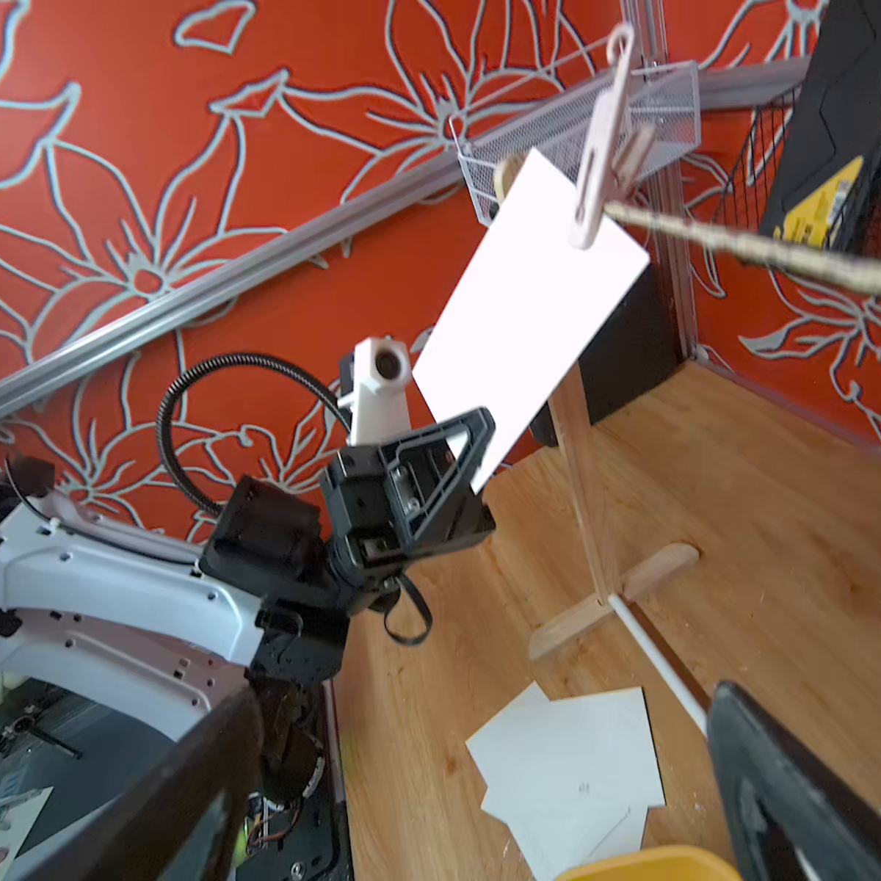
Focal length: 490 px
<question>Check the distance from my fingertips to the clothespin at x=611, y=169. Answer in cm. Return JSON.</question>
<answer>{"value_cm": 20}</answer>
